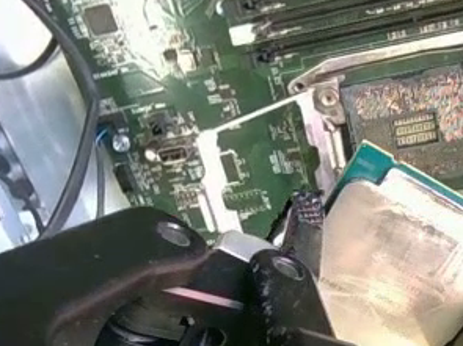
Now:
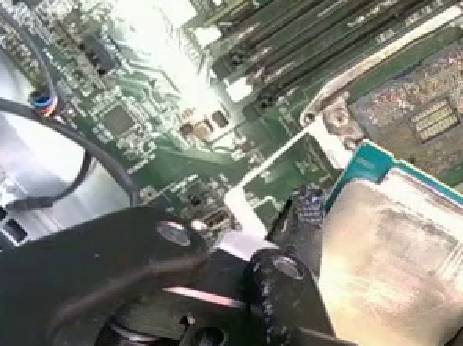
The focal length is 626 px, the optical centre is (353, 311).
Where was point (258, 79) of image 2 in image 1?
[263, 31]
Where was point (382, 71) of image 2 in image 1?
[383, 67]
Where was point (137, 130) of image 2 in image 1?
[117, 37]
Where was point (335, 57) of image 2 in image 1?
[343, 37]
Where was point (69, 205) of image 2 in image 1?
[12, 89]
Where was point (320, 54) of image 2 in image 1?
[331, 29]
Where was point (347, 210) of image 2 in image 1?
moved
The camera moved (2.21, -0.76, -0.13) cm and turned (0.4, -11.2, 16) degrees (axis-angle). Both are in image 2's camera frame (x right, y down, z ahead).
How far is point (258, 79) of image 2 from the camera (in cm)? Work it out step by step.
Match in image 1: (263, 31)
Lens distortion: small
Corrected for the turn = (263, 31) rotated by (-0.4, 11.2, -16) degrees = (313, 60)
Parallax in x = 313 - 258 = 55 px
Pixels from centre = 313 - 353 = -40 px
Depth = (focal length * move right - pixels from centre * move ahead) / parallax = (626 * 2.21 - (-40) * (-0.13)) / 55 = (1383.46 - 5.2) / 55 = 1378.26 / 55 = 25.1 cm
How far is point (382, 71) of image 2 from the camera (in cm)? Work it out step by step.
Match in image 1: (383, 67)
Lens distortion: small
Corrected for the turn = (383, 67) rotated by (-0.4, 11.2, -16) degrees = (436, 52)
Parallax in x = 436 - 382 = 54 px
Pixels from centre = 436 - 353 = 83 px
Depth = (focal length * move right - pixels from centre * move ahead) / parallax = (626 * 2.21 - 83 * (-0.13)) / 54 = (1383.46 - (-10.79)) / 54 = 1394.25 / 54 = 25.8 cm
